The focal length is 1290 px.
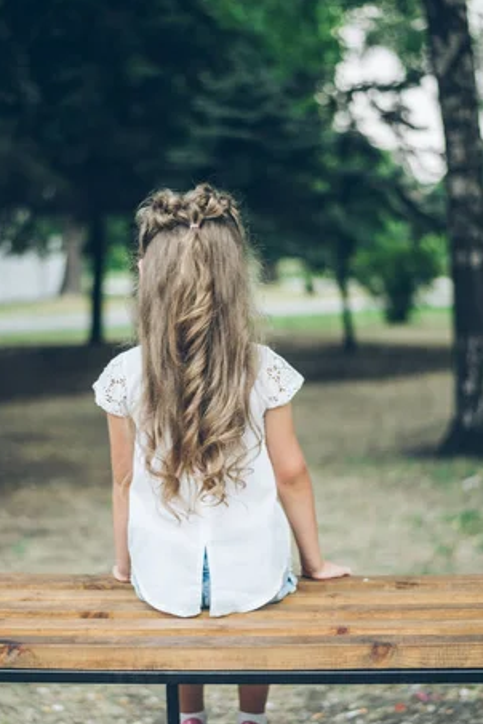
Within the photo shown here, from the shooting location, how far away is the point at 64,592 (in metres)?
3.41

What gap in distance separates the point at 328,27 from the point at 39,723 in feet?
64.4

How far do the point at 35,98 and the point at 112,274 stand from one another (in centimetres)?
5551

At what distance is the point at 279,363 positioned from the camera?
3.30 meters

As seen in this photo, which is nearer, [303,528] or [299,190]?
[303,528]

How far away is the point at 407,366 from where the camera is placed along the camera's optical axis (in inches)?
726

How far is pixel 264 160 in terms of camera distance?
15.0 meters

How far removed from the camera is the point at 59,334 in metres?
26.9

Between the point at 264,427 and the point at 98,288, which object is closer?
the point at 264,427

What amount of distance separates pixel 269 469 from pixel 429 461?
6.68 m

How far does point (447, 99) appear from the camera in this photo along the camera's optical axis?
31.9 feet

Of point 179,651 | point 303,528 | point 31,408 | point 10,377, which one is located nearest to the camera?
point 179,651

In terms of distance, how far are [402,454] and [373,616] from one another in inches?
285

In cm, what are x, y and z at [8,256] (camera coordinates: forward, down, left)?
(2186, -180, 396)

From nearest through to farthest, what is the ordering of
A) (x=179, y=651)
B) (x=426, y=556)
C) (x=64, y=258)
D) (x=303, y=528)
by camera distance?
(x=179, y=651), (x=303, y=528), (x=426, y=556), (x=64, y=258)

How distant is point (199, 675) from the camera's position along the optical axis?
2.89 m

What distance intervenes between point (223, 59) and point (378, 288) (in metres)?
12.0

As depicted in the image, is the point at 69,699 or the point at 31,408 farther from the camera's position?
the point at 31,408

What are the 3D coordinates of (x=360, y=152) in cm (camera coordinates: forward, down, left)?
(1608, -260, -148)

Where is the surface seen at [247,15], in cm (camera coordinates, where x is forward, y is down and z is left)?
(1828, -489, -8)

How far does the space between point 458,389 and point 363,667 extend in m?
7.25

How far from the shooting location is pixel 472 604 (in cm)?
319

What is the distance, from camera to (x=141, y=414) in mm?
3255
